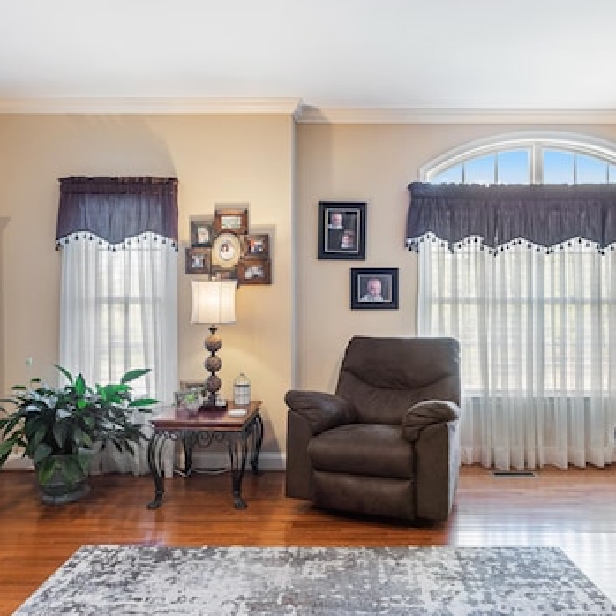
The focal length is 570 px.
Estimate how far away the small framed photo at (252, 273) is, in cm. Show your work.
Opposite edges: (236, 271), (271, 271)
Real span ≈ 25.1 cm
Span in the image = 271 - 236 = 35 px
Distance from the camera = focal length * real span / span in the image = 570 * 25.1 / 35 = 408.8 cm
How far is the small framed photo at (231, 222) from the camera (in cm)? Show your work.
Opposite edges: (213, 221), (249, 221)
Real span ≈ 25.8 cm
Span in the image = 249 - 213 = 36 px
Distance from the camera = focal length * real span / span in the image = 570 * 25.8 / 36 = 408.5 cm
